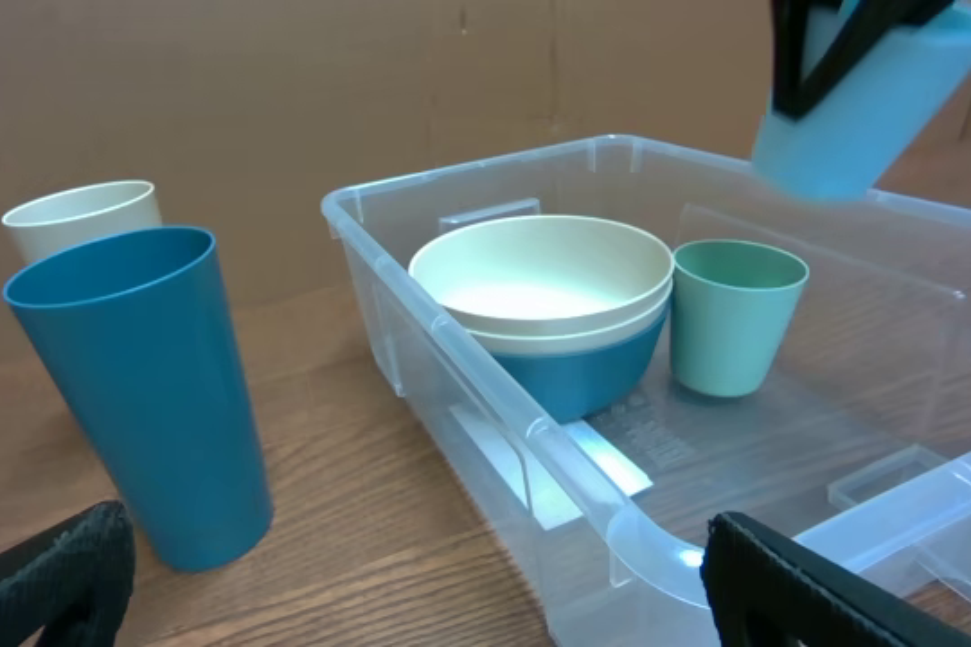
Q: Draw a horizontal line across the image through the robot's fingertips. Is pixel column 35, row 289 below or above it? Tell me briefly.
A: Pixel column 35, row 289 appears above the robot's fingertips in the image.
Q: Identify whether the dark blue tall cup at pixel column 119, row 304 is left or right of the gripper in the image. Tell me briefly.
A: Left, judging by the image.
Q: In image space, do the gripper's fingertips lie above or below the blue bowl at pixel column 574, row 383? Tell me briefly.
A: The gripper's fingertips appear below the blue bowl at pixel column 574, row 383 in the frame.
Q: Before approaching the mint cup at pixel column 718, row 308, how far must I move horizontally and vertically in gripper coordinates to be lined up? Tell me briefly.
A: Move 17.4 cm right and 6.9 cm down.
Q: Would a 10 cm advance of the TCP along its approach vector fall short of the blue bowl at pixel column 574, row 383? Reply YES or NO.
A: YES.
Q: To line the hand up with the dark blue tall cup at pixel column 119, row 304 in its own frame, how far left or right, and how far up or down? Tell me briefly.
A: Go 11.9 cm left and 2.1 cm down.
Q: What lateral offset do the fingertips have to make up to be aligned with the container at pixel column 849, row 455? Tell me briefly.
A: My estimate is 24.4 cm right.
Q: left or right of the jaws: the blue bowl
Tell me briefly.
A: Right.
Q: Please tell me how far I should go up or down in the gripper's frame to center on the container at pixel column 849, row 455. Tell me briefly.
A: You'd move 14.0 cm down.
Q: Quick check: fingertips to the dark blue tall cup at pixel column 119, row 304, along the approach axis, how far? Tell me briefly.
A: 13.8 cm more.
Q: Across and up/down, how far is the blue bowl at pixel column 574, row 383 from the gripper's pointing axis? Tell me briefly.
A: It's 8.8 cm right and 10.8 cm down.
